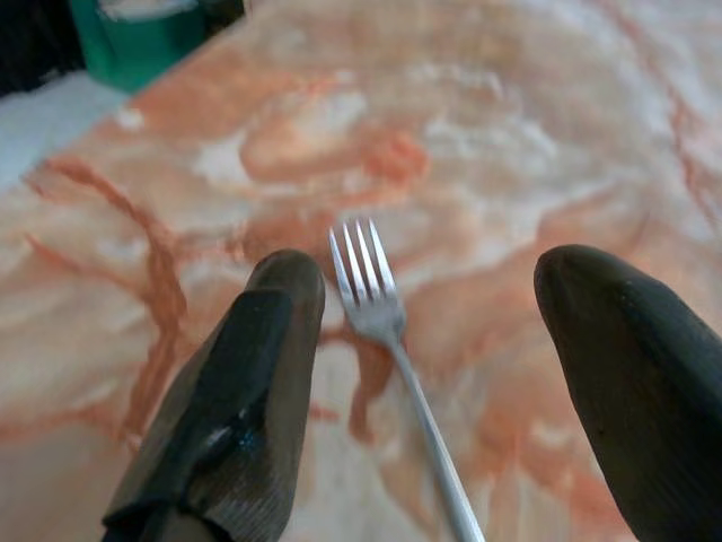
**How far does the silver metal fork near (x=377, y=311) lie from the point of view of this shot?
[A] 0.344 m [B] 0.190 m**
[B] 0.190 m

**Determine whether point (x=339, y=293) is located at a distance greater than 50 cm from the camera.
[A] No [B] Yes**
[A] No

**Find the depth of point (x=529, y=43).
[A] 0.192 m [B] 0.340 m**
[B] 0.340 m

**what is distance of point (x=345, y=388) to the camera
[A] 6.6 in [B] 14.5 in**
[A] 6.6 in

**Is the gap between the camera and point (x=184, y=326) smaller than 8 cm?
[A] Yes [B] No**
[B] No

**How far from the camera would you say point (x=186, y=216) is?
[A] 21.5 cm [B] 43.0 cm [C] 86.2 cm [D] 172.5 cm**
[A] 21.5 cm

